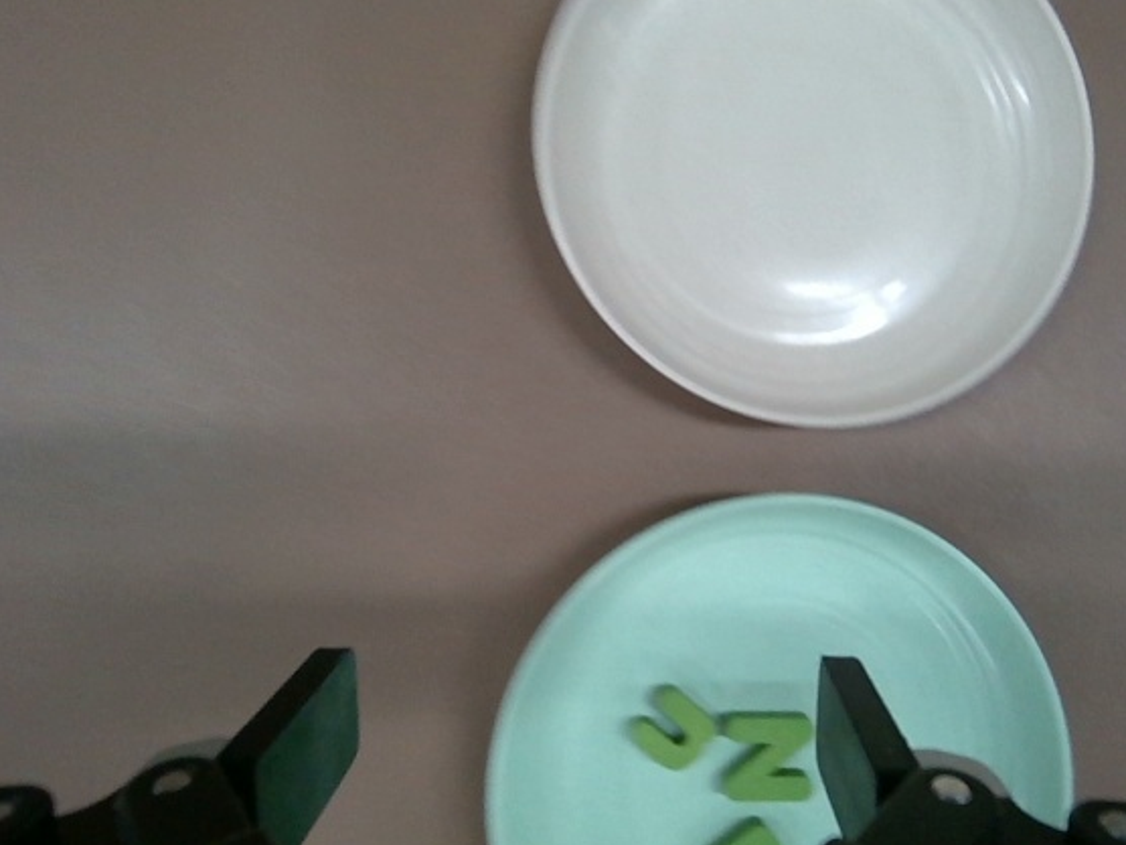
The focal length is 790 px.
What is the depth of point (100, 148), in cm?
27.4
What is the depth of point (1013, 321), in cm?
27.7
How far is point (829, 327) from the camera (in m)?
0.29
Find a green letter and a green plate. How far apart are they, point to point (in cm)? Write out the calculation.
Green letter: at (760, 777), depth ~ 27.4 cm
Green plate: at (724, 604), depth ~ 27.9 cm
Gap across the image ~ 6.1 cm
Depth gap = 27.9 - 27.4 = 0.5 cm
Total distance = sqrt(gap across the image**2 + depth gap**2) = sqrt(6.1**2 + 0.5**2) = 6.1 cm
